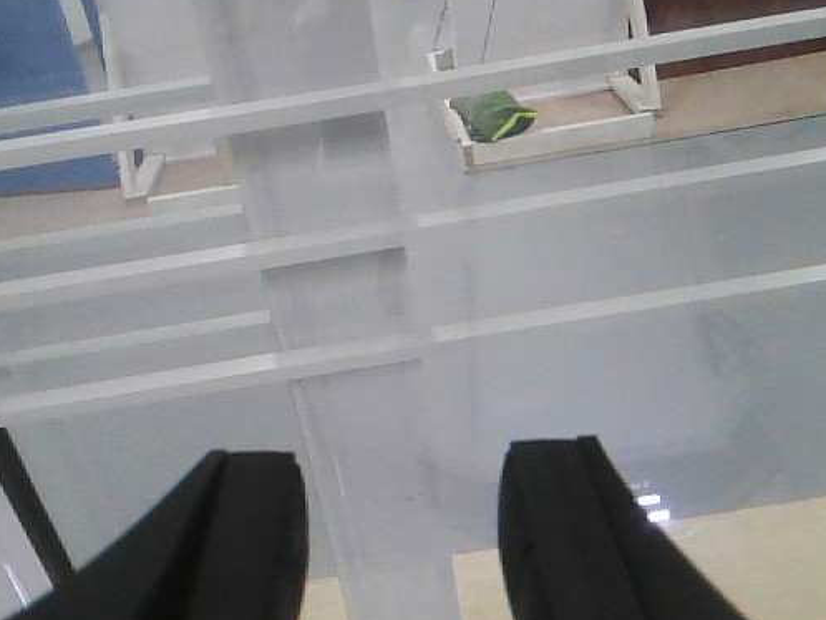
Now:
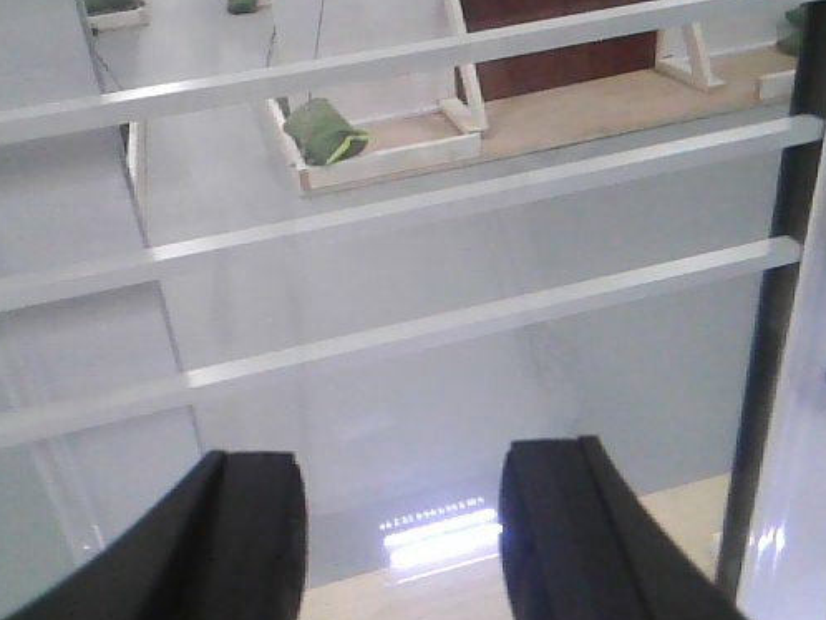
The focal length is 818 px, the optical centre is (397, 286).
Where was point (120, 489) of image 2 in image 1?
[368, 434]
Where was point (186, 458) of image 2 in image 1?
[427, 412]
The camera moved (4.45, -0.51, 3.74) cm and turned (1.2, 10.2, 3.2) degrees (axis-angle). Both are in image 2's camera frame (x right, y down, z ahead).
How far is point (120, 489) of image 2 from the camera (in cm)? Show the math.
Match in image 1: (368, 434)
Lens distortion: small
Without the rotation = (368, 434) rotated by (-1.2, -10.2, -3.2) degrees = (228, 461)
Shift in x = 228 - 120 = 108 px
Pixels from centre = 228 - 397 = -169 px
Depth = (focal length · move right - pixels from centre · move ahead) / shift = (818 · 4.45 - (-169) · 3.74) / 108 = (3640.1 - (-632.06)) / 108 = 4272.16 / 108 = 39.6 cm
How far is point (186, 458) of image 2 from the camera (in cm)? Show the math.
Match in image 1: (427, 412)
Lens distortion: small
Without the rotation = (427, 412) rotated by (-1.2, -10.2, -3.2) degrees = (288, 433)
Shift in x = 288 - 186 = 102 px
Pixels from centre = 288 - 397 = -109 px
Depth = (focal length · move right - pixels from centre · move ahead) / shift = (818 · 4.45 - (-109) · 3.74) / 102 = (3640.1 - (-407.66)) / 102 = 4047.76 / 102 = 39.7 cm
